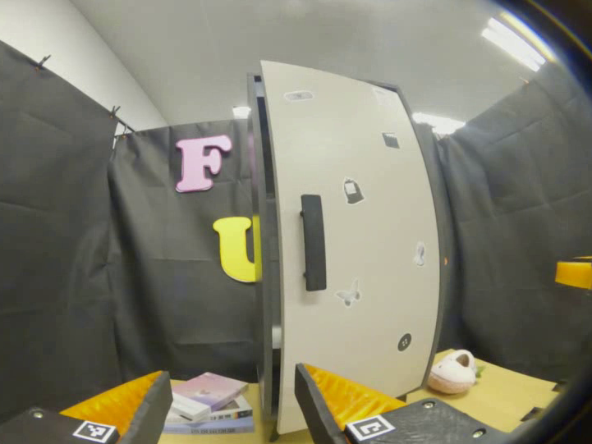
Depth of the cabinet door at column 354, row 246 from the viewer in m? Round it. Answer in a sentence.
From the viewpoint of this photo, the cabinet door at column 354, row 246 is 0.46 m away.
The spot at pixel column 268, row 136 and the spot at pixel column 22, row 123: distance in m? Round it. Answer in a sentence.
The spot at pixel column 268, row 136 and the spot at pixel column 22, row 123 are 0.85 m apart.
How far is the spot at pixel column 65, row 148 from me, looking through this camera in m? Round it. Answer in a sentence.
From the lens, the spot at pixel column 65, row 148 is about 0.70 m away.
What's the depth of the spot at pixel column 205, row 160 in this frame in m? Round it. Answer in a sentence.
The camera is separated from the spot at pixel column 205, row 160 by 1.20 m.
At what distance from the camera does the spot at pixel column 56, row 367 appear in m? Round it. Answer in a sentence.
From the viewpoint of this photo, the spot at pixel column 56, row 367 is 0.45 m away.
how far away is the spot at pixel column 268, row 136 from the camera in this shot
Give it in m. Round it. Answer in a sentence.
In this image, the depth of the spot at pixel column 268, row 136 is roughly 0.49 m.
